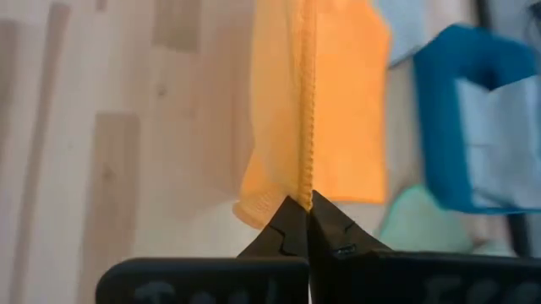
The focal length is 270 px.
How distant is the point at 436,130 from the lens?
0.370 m

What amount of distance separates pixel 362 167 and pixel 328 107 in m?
0.088

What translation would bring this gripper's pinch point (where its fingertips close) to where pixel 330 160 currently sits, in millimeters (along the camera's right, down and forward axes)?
(58, -10, 219)

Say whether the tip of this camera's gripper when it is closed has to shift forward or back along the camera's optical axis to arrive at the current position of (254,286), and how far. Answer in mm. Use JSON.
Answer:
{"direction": "back", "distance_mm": 74}

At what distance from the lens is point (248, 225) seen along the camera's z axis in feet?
0.919

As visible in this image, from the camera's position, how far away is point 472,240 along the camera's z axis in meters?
0.402

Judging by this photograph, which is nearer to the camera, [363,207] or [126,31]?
[126,31]

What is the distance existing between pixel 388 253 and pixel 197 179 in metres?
0.248

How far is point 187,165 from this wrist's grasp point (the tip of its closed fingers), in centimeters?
18.6

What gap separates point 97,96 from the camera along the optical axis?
0.817ft

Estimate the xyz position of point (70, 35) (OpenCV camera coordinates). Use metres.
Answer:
(-0.188, -0.110, 0.249)

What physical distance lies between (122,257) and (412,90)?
42.5cm

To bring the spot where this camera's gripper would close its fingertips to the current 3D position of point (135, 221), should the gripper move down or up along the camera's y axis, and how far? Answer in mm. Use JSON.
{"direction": "down", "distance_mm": 43}

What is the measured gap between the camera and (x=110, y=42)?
26.1 cm

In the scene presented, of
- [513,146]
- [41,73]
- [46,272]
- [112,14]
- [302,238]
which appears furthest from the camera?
[513,146]

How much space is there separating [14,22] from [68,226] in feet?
0.604

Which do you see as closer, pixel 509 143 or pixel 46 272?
pixel 46 272

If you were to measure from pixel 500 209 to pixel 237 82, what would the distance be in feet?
1.265

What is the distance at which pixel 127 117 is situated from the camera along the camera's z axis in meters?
0.256

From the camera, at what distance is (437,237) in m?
0.369

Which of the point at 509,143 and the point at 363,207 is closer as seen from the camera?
the point at 363,207

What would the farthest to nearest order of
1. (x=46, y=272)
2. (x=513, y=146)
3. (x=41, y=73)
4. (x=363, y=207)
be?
(x=513, y=146) > (x=363, y=207) > (x=41, y=73) > (x=46, y=272)

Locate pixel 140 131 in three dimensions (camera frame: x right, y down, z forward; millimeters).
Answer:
(-126, -21, 258)

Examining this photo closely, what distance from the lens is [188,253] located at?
0.255 m

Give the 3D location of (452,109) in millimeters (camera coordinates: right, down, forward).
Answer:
(232, -57, 348)

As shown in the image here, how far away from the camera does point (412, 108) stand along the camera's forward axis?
1.311ft

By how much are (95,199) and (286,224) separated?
228mm
